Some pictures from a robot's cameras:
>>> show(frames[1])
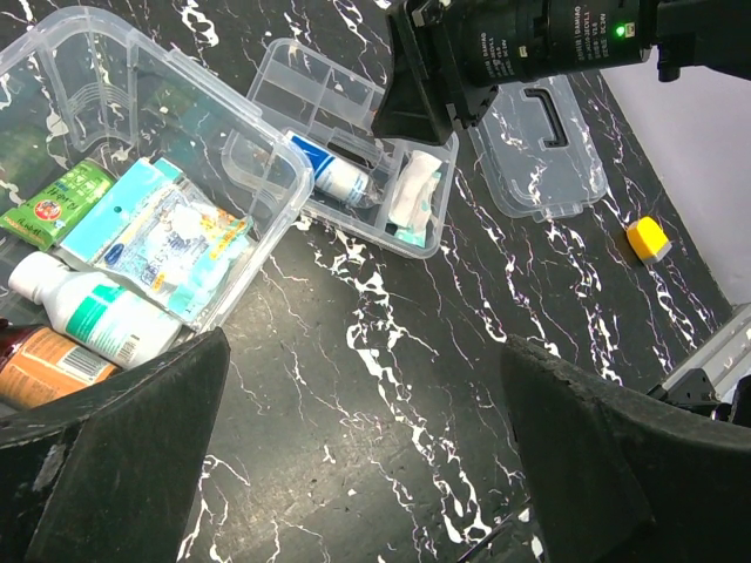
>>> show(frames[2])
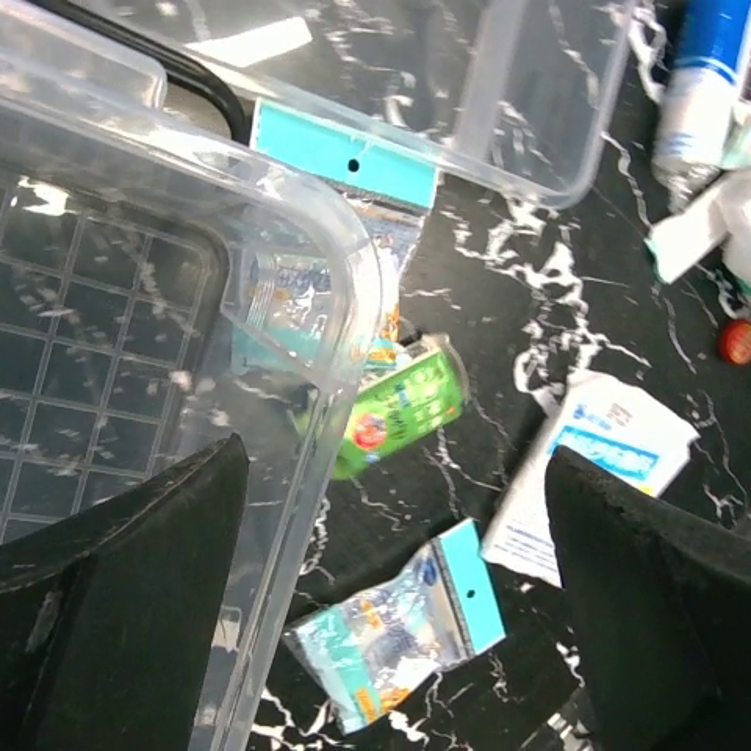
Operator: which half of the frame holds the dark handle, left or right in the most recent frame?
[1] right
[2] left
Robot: [2] left
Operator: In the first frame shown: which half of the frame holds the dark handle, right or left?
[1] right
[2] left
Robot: [1] right
